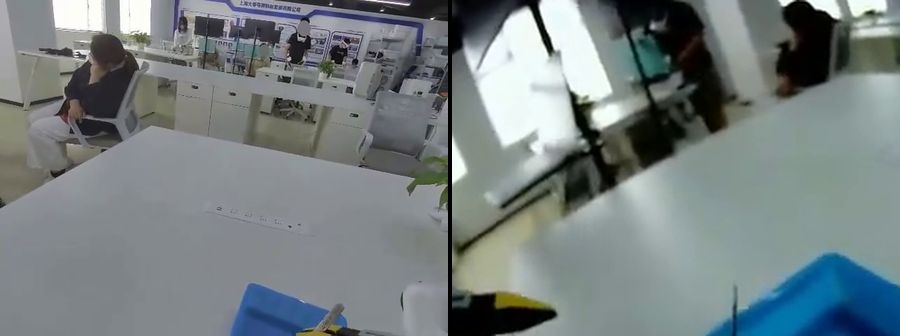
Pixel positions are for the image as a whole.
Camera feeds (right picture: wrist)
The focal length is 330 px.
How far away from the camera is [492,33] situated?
76.8 cm

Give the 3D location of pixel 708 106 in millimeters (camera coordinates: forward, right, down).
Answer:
(2585, 244, -484)

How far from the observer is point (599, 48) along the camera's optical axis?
4.06 m

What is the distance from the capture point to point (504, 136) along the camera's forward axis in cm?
372.1

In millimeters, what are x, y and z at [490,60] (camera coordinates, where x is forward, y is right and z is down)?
(3501, -2290, -1352)

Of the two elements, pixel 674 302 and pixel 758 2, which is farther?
pixel 758 2

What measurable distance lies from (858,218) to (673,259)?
0.762 feet

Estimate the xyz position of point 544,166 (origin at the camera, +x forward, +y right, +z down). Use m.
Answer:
(0.805, -0.335, -0.011)

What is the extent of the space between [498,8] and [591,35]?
11.749 feet

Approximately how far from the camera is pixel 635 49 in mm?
1821

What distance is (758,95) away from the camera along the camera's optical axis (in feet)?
13.11

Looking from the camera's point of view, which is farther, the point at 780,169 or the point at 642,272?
the point at 780,169

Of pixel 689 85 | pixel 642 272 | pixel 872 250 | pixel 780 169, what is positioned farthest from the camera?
pixel 689 85

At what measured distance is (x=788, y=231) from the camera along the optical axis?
37.1 cm

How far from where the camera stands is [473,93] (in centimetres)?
347.0

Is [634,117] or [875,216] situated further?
[634,117]

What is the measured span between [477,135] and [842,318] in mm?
4254

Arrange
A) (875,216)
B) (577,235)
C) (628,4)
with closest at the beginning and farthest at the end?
(875,216) < (577,235) < (628,4)

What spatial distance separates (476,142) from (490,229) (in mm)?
1087

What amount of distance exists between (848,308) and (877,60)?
11.351 feet

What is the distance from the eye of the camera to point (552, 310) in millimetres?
218

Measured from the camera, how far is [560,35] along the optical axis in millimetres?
3822

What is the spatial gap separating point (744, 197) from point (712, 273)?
0.537ft
